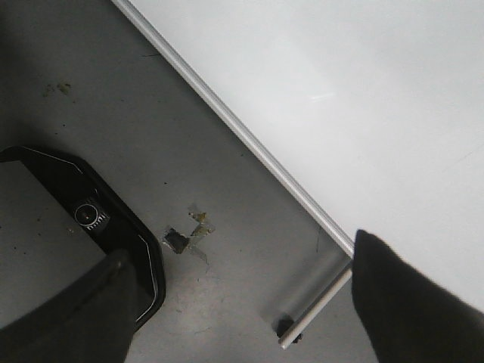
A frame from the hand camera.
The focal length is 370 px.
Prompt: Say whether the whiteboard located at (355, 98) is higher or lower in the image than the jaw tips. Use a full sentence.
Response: In the image, the whiteboard located at (355, 98) appears higher than the jaw tips.

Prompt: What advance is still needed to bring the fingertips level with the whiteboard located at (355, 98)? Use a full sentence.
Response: Measured along the approach axis, the fingertips are short of the whiteboard located at (355, 98) by 22 cm.

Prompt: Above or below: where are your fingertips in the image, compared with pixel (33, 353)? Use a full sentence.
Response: The fingertips appear above pixel (33, 353) in the image.

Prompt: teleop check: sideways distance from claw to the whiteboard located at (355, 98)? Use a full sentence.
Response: Measured left/right from the fingertips, the whiteboard located at (355, 98) sits 9 cm to the right.

